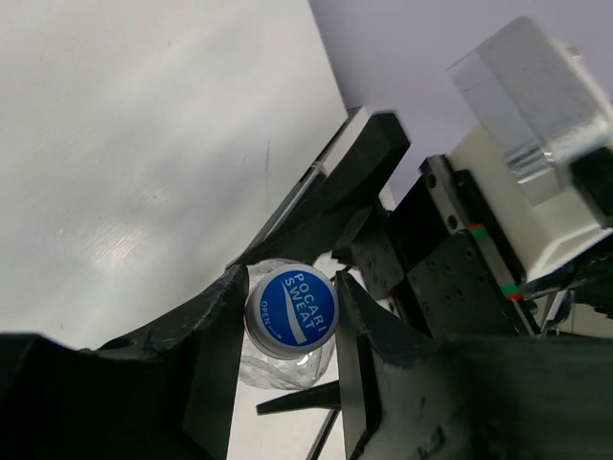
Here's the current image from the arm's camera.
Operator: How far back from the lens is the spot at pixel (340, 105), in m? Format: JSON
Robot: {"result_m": 0.677}
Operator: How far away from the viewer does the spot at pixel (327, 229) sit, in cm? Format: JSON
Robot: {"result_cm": 19.5}
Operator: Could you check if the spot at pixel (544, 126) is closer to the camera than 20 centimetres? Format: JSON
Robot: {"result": true}
